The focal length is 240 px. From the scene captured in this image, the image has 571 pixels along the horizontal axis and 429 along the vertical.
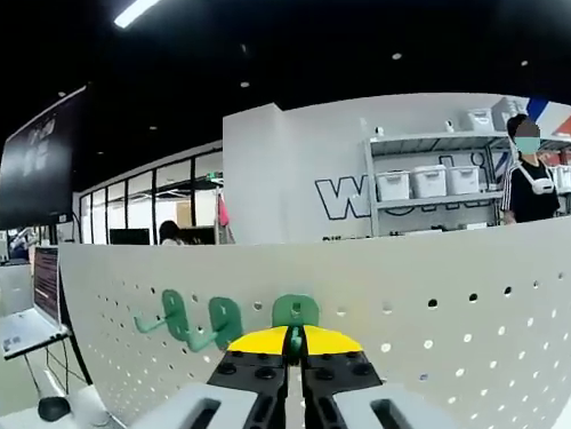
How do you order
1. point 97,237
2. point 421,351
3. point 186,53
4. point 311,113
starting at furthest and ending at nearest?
point 97,237 > point 311,113 > point 186,53 > point 421,351

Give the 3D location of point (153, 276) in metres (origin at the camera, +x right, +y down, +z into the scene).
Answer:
(-0.111, 0.052, 0.177)

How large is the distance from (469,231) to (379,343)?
81 millimetres

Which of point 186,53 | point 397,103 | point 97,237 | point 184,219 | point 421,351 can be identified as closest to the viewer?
point 421,351

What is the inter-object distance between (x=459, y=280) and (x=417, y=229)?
8.110 ft

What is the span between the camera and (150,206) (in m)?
3.981

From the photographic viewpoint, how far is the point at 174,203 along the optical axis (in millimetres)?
3834

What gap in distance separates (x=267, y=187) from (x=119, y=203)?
3649mm

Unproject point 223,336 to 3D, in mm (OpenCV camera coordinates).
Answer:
(-45, 87, 152)

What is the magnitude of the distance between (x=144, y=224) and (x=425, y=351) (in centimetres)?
480.3

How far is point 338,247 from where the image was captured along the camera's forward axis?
12.8cm

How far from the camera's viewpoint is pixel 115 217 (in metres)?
4.255

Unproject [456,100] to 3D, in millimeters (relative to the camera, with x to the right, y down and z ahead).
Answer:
(1977, -1333, 2059)

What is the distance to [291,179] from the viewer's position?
2.714 m

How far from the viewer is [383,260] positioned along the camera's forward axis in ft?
0.392

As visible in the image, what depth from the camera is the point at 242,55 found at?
209.5cm

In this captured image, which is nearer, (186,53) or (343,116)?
(186,53)

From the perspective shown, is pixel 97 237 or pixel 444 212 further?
pixel 97 237

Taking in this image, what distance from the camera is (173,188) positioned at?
3.833m

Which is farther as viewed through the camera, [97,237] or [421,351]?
[97,237]

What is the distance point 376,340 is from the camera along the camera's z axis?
118 millimetres

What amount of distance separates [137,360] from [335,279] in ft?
0.793

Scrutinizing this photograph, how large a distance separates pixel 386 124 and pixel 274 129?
1279 mm
